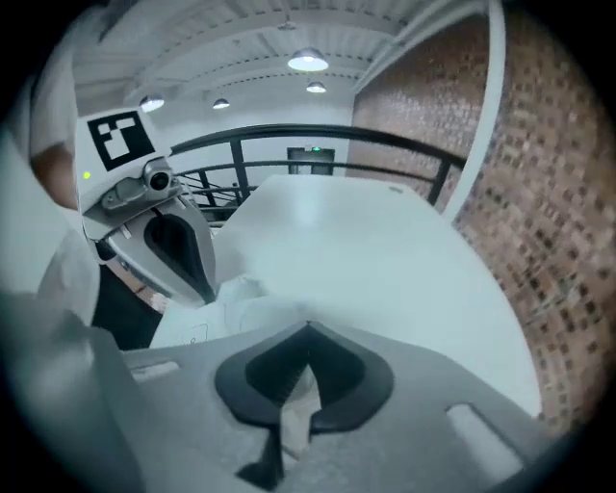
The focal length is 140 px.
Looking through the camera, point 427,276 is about 21 cm away.
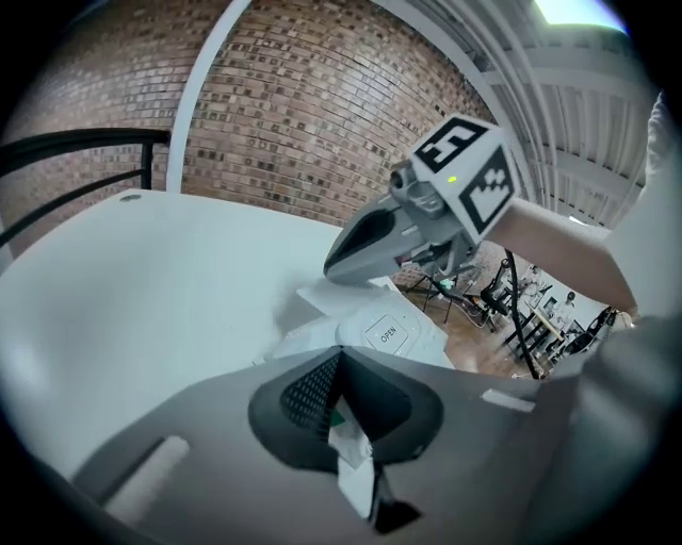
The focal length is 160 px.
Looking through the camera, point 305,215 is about 114 cm away.
